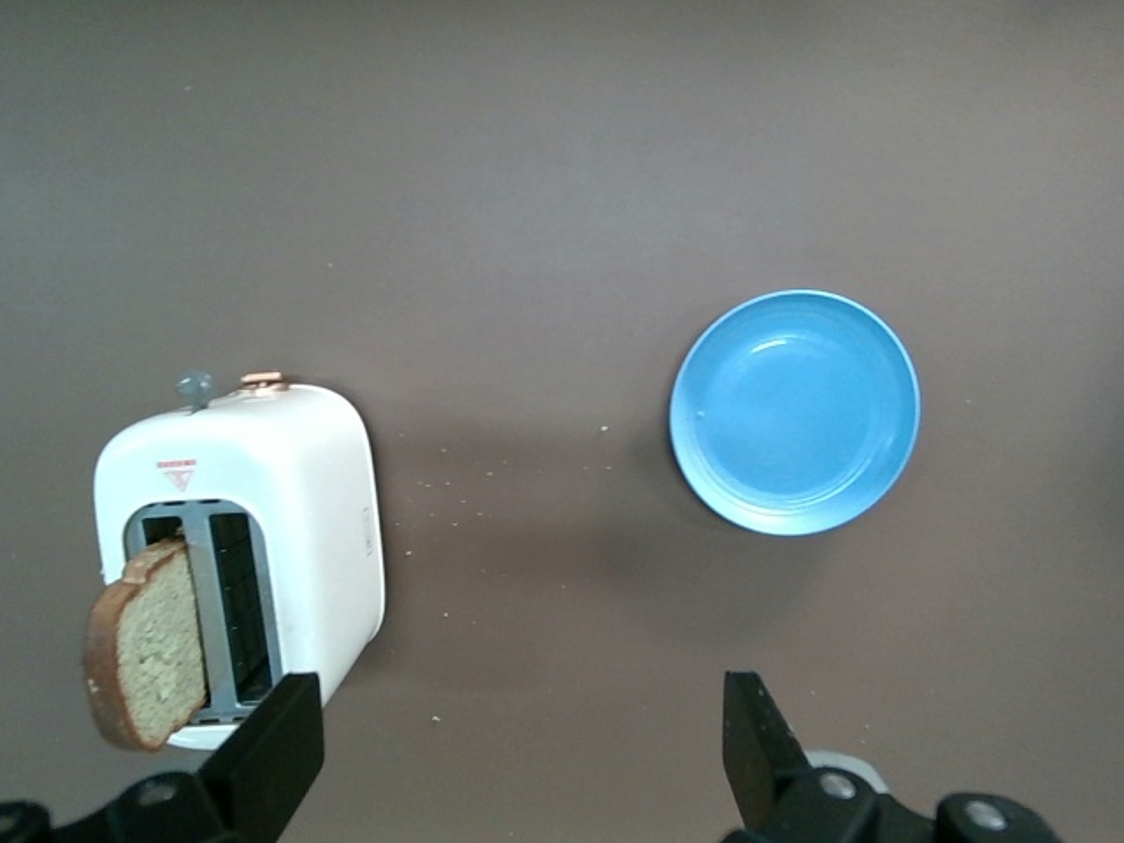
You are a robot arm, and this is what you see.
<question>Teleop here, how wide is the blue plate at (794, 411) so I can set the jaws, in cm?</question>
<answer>~19.9 cm.</answer>
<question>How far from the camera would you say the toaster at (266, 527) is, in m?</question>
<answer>~0.412 m.</answer>
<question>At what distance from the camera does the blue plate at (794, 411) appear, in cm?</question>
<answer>~56.0 cm.</answer>
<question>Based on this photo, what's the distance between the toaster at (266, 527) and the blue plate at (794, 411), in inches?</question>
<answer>~16.0 in.</answer>
